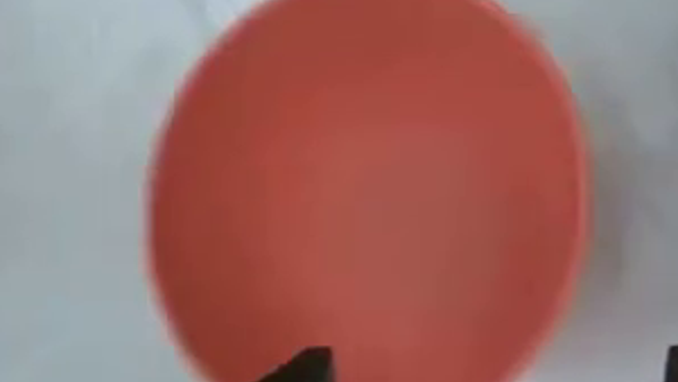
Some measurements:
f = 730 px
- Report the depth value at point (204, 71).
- ~26.0 centimetres.
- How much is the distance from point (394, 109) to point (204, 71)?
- ~7.5 centimetres.
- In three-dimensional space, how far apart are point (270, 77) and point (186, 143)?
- ~3.8 centimetres.
